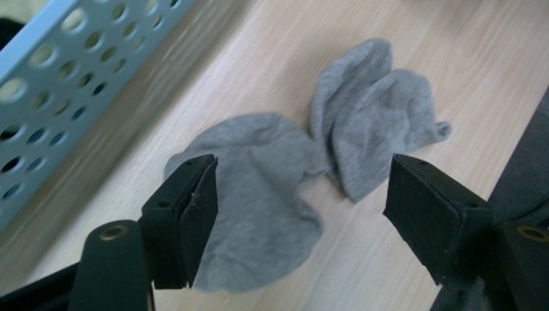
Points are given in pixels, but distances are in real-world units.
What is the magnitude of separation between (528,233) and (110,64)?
0.16 meters

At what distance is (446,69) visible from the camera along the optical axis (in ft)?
0.67

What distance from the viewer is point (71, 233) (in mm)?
154

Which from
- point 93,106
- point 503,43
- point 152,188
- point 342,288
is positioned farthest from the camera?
point 503,43

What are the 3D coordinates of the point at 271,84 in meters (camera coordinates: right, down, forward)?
(-0.002, -0.045, 0.178)

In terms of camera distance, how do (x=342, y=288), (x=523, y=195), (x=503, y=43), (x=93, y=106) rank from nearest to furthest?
(x=93, y=106)
(x=342, y=288)
(x=503, y=43)
(x=523, y=195)

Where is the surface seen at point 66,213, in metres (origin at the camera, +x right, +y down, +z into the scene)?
(-0.114, 0.032, 0.153)

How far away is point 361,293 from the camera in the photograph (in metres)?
0.19

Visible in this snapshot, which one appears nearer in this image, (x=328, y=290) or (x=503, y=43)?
(x=328, y=290)

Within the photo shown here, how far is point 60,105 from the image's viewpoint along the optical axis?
11.6 centimetres

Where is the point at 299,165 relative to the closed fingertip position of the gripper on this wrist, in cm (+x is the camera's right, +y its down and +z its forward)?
(0.5, -0.2, 5.5)

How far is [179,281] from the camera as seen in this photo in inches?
2.77

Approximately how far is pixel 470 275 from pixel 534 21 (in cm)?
25.5

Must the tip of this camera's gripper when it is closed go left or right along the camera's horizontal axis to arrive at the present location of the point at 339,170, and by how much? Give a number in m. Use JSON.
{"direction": "right", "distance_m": 0.032}

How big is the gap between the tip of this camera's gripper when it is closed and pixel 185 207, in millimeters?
52

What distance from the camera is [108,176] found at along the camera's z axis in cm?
15.8

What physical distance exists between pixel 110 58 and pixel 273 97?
0.09 metres

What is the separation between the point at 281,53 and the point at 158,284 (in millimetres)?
151

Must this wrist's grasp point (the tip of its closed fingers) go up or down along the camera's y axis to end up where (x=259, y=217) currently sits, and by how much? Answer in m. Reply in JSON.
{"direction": "down", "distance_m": 0.028}

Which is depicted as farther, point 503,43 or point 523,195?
point 523,195

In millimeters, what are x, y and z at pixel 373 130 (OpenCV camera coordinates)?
(64, -17, 182)

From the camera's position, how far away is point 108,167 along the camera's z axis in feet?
0.52

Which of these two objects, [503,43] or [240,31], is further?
[503,43]

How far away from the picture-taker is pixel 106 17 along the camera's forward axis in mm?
106

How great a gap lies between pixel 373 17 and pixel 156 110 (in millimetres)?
157

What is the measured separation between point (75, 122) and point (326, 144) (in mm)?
138

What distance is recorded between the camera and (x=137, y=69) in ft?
0.53
